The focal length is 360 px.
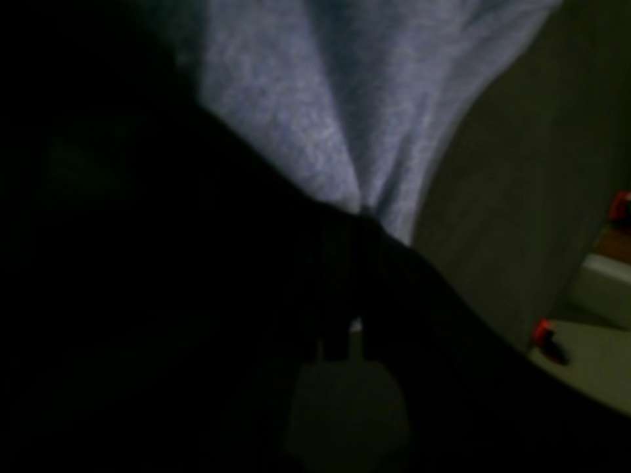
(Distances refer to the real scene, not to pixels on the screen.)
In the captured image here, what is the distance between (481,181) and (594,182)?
0.859 feet

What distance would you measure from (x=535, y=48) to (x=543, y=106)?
0.05 m

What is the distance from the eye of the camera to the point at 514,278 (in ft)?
1.04

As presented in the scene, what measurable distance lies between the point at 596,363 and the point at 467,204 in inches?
56.68

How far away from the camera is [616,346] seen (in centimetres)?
121.0

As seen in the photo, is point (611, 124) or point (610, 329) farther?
point (610, 329)

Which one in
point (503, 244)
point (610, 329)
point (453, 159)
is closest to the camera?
point (453, 159)

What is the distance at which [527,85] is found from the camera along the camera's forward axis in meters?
0.21

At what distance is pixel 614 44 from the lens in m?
0.28

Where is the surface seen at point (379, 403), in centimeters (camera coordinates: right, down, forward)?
(4.1, 10.5, 22.2)

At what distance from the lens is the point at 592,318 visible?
1.31 m

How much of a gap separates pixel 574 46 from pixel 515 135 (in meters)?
0.08

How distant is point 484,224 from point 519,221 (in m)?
0.06

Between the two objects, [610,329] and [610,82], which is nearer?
[610,82]

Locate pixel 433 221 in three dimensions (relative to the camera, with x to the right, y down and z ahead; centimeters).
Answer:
(6.8, -0.8, 20.2)

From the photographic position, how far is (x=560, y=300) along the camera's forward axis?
0.45 m

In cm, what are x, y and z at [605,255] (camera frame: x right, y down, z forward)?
(100.8, 6.8, 116.2)

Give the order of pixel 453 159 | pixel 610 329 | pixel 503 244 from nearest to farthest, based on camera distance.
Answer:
pixel 453 159, pixel 503 244, pixel 610 329

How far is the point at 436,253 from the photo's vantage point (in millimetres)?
218

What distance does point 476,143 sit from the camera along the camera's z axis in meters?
0.20

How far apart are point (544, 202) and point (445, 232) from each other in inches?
5.85

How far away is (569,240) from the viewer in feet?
1.28

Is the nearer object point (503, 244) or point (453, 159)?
point (453, 159)
